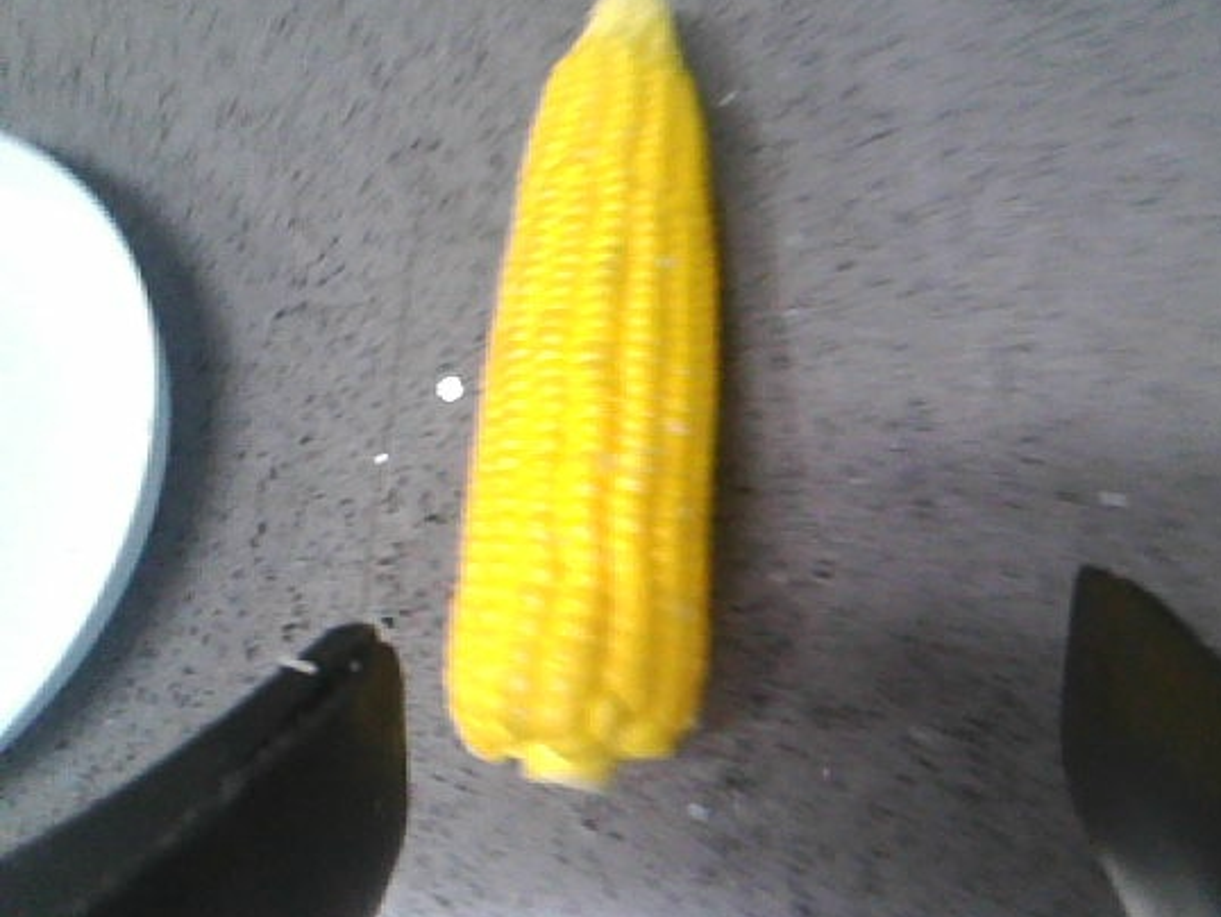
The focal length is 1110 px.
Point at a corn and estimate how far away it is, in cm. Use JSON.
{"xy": [577, 627], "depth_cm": 19.4}
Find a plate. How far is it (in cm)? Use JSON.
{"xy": [82, 377], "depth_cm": 27.1}
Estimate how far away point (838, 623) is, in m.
0.238
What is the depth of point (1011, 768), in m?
0.225
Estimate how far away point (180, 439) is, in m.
0.270
